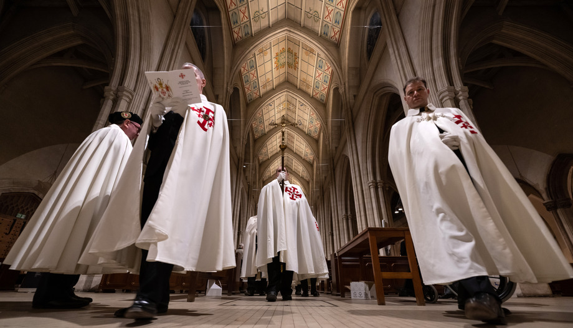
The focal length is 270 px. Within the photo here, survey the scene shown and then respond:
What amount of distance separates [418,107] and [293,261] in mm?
2242

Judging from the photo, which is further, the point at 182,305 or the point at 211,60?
the point at 211,60

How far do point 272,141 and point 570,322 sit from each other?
64.7ft

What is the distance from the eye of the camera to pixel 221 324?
1150mm

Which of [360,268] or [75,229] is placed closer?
[75,229]

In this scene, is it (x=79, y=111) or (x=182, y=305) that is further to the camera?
(x=79, y=111)

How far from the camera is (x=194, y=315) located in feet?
4.86

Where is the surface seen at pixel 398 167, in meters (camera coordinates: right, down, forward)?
(0.86, 0.03, 2.06)

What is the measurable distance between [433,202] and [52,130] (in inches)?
490

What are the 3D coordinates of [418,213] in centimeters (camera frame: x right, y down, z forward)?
(87, 33, 177)

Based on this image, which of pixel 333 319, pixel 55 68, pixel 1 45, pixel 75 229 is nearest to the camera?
pixel 333 319

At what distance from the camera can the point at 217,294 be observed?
15.3 feet

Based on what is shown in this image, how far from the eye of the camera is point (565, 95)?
8.59m

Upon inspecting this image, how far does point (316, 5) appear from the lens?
12.0m

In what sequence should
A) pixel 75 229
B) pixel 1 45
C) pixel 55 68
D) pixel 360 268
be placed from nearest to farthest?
pixel 75 229 → pixel 360 268 → pixel 1 45 → pixel 55 68

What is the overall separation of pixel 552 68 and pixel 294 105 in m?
12.4

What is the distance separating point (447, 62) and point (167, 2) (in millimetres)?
6699

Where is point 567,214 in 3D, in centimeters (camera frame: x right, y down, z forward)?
(970, 176, 927)

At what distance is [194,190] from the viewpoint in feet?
5.16

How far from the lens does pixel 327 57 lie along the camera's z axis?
12.5m

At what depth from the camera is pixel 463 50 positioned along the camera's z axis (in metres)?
6.89

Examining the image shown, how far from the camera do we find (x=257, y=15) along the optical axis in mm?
12266

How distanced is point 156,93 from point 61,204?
1163 mm
